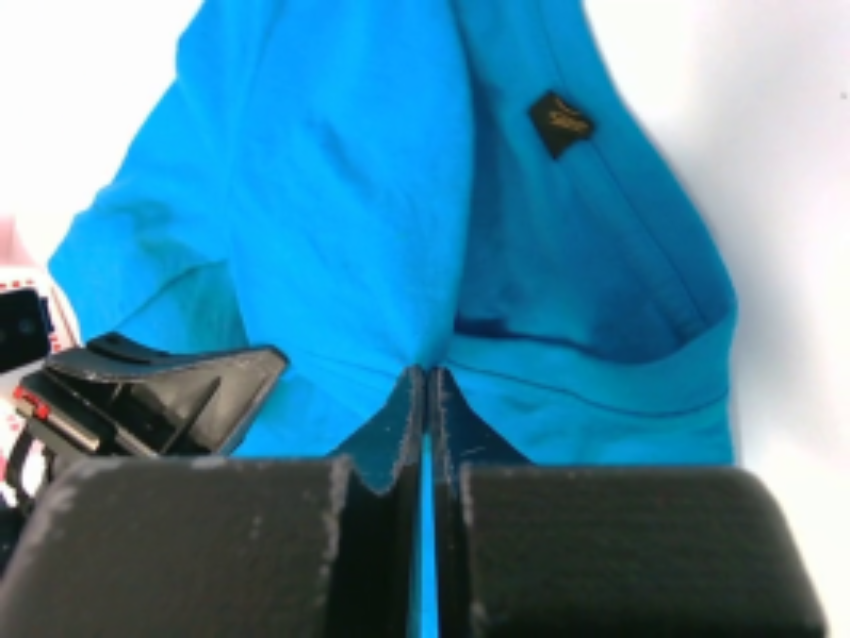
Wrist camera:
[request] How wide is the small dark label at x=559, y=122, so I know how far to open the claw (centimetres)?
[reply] 1.4
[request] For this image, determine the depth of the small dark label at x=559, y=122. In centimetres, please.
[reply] 15.7
